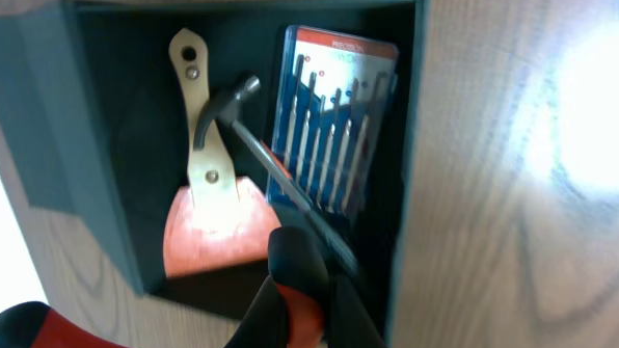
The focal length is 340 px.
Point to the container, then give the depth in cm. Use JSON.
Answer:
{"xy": [39, 110], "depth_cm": 32.6}

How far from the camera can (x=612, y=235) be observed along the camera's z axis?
0.207 metres

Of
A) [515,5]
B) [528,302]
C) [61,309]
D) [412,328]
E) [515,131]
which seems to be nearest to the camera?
[515,5]

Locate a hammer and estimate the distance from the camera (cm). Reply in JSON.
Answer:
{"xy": [232, 101], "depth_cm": 24.2}

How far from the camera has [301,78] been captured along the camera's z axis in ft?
0.753

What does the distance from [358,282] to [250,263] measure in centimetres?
8.9

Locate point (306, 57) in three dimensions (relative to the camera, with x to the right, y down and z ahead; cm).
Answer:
(-0.2, -7.7, 22.4)

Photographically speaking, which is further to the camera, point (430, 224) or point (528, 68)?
point (430, 224)

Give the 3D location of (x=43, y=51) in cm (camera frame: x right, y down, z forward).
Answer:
(-23.7, -10.9, 29.8)

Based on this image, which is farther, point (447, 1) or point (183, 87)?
point (183, 87)

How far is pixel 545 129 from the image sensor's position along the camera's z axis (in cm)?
19.7

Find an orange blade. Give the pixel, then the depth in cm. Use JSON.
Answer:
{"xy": [211, 211], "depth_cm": 26.2}

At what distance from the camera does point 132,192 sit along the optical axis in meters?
0.225

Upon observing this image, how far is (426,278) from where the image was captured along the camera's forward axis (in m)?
0.260

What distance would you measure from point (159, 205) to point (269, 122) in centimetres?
10.2

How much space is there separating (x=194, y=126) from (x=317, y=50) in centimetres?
10.4

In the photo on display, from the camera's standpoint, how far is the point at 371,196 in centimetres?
24.5

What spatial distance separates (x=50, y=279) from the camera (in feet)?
1.428

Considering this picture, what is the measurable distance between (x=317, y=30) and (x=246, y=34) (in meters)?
0.051

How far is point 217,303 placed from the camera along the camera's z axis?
23.7 cm
